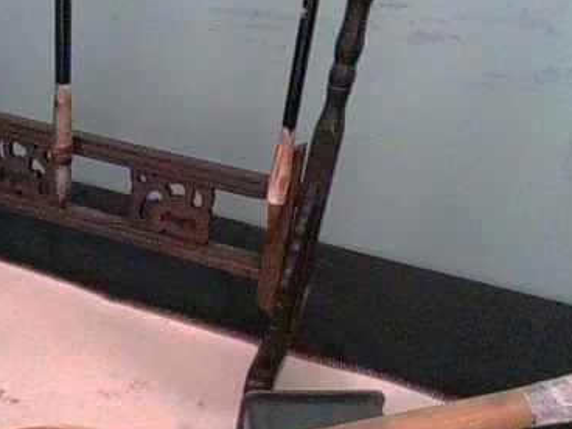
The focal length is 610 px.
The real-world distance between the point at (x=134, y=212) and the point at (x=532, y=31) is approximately 27.6 cm.
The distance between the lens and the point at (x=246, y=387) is 31.0 cm.
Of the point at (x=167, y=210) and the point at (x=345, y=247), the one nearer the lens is the point at (x=167, y=210).
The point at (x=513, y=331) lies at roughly 42.3 cm from the camera.
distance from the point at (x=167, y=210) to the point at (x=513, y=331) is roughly 25.0 cm
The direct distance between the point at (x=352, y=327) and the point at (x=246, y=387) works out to 11.0 cm.
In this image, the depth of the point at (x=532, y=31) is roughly 41.3 cm.
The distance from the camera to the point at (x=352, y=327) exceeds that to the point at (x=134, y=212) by 5.8 cm.
